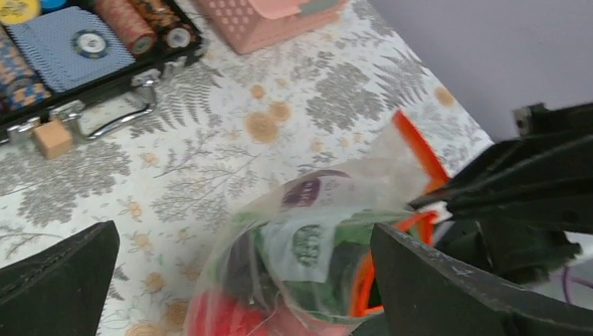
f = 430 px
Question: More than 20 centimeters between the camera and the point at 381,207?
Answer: yes

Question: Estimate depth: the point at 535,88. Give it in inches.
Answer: 28.5 inches

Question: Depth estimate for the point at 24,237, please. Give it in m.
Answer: 0.362 meters

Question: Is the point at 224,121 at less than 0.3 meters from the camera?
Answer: no

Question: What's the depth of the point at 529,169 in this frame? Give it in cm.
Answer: 24.0 centimeters

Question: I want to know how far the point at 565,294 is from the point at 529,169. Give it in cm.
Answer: 51.9 centimeters

